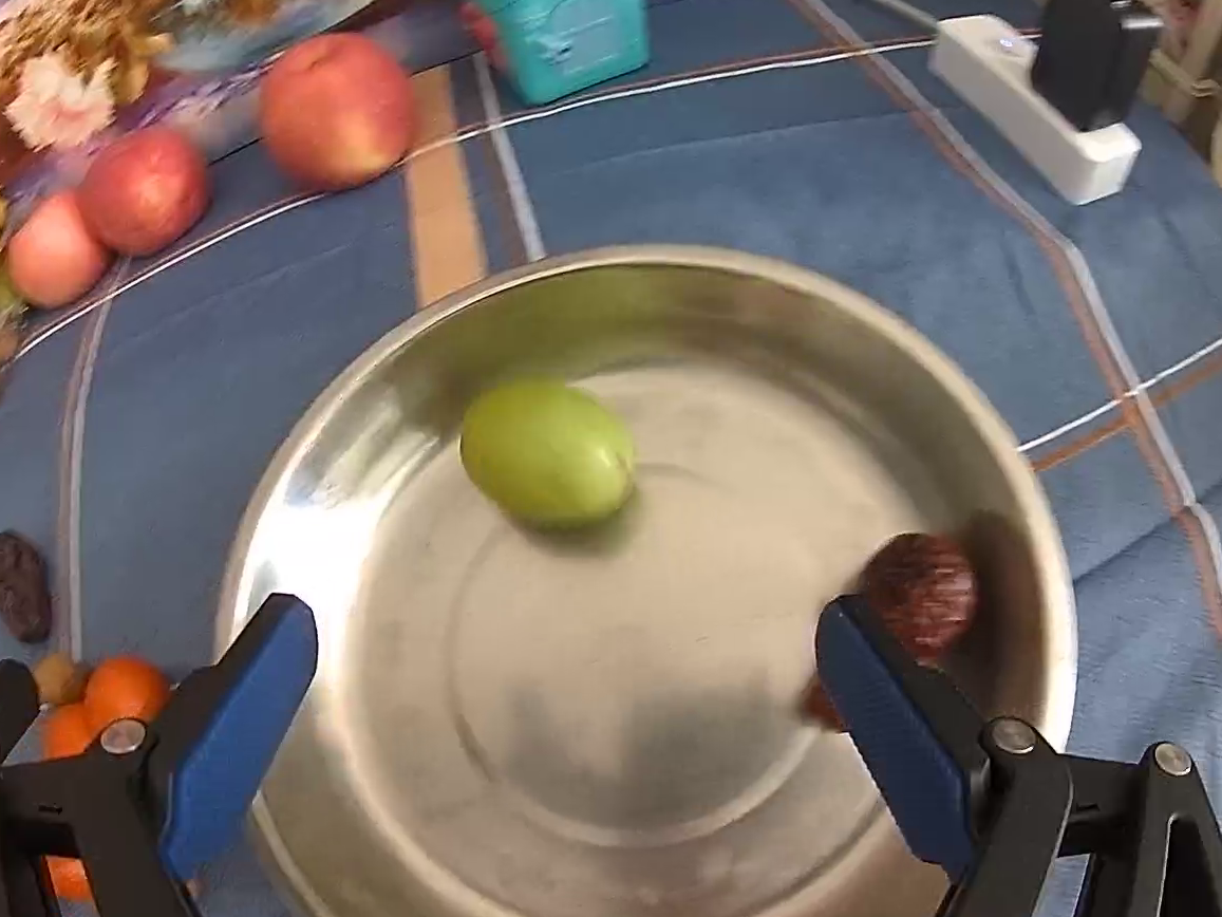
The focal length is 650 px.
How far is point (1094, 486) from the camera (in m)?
0.160
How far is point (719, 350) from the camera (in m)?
0.199
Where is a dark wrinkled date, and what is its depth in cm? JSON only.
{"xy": [923, 577], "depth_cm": 13.8}
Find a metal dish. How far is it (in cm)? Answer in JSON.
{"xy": [649, 912], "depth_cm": 13.8}
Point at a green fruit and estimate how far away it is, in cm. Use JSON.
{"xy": [547, 453], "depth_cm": 16.9}
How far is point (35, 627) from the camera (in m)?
0.203
